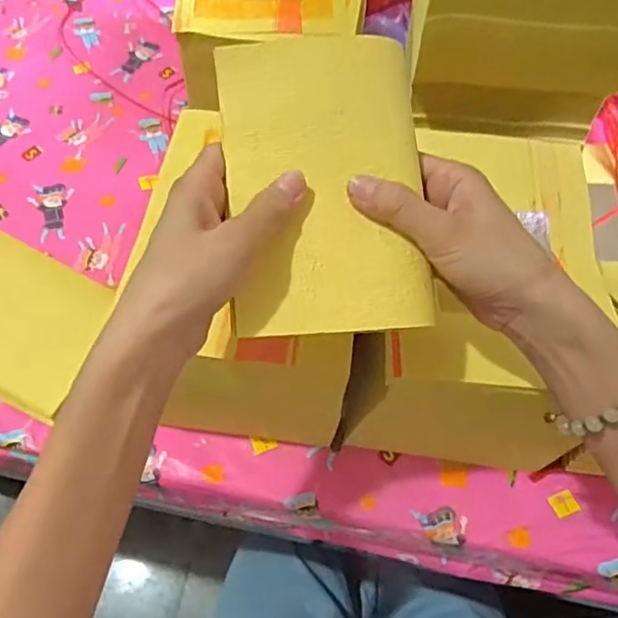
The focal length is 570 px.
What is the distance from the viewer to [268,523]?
513 millimetres

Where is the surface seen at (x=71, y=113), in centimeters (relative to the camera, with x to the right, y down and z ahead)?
(-27.8, -22.9, 66.5)

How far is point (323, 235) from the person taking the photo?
1.018 ft

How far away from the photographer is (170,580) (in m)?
1.11

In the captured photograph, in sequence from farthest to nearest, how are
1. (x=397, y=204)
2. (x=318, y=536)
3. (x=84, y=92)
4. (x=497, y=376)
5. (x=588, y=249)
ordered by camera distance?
(x=84, y=92) → (x=318, y=536) → (x=588, y=249) → (x=497, y=376) → (x=397, y=204)

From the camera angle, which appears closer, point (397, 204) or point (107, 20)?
point (397, 204)

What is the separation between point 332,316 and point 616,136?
526 millimetres

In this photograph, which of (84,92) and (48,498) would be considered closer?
(48,498)

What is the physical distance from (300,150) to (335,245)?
0.06m

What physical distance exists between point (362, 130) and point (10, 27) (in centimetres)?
64.1

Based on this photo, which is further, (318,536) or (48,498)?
(318,536)

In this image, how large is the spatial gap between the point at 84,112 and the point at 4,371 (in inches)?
14.01

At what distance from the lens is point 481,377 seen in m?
0.37

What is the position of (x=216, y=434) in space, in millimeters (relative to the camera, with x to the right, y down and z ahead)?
(-79, 107, 487)

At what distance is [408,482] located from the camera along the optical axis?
0.47m

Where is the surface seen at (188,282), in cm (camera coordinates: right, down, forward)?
(-5.5, -1.2, 25.9)

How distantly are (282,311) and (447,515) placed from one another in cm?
25.9

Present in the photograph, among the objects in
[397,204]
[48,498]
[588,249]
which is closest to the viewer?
[48,498]

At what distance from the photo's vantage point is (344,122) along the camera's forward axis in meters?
0.32

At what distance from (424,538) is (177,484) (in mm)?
202

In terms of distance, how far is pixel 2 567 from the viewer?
243mm

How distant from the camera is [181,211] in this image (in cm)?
27.8

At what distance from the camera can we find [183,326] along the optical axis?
0.27m
